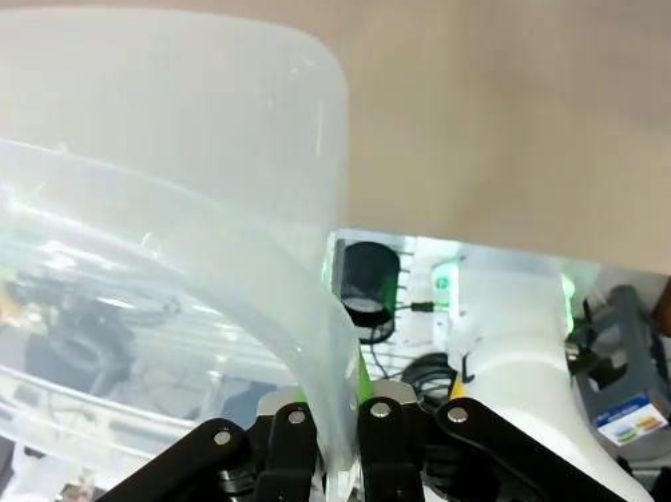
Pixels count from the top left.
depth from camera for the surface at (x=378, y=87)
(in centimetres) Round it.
31 cm
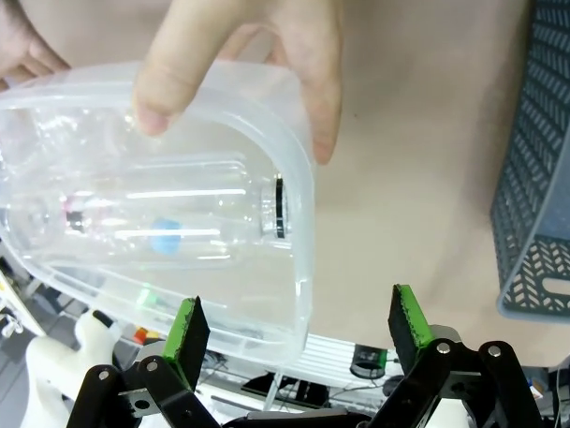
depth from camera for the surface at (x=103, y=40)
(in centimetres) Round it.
33 cm
